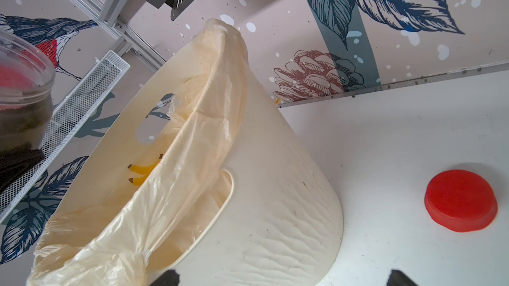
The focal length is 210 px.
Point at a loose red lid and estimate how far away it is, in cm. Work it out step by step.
Pixel: (461, 200)
Opposite edges: (451, 230), (471, 172)
Size in the image = sqrt((471 - 451)**2 + (230 - 172)**2) = 61 px
Actual size ~ 7.2 cm
Depth = focal length * actual size / size in the image = 210 * 7.2 / 61 = 24.8 cm
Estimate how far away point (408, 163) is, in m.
0.341
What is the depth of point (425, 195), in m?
0.285
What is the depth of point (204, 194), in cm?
15.4
